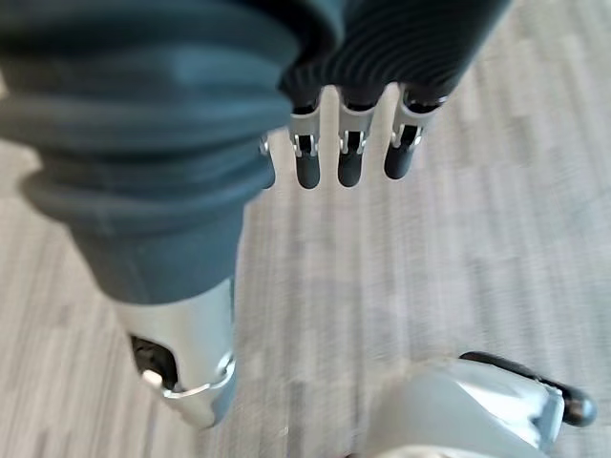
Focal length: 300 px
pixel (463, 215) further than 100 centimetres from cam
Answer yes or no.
no
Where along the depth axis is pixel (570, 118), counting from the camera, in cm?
I'd estimate 62.1 centimetres.
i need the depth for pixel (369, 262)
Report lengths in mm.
About 637 millimetres.
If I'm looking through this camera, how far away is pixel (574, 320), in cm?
Estimated at 52.5 centimetres.
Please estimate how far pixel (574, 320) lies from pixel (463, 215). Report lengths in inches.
Somewhere around 10.1 inches.
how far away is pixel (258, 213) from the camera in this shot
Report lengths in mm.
Pixel (258, 213) sits about 733 millimetres away.
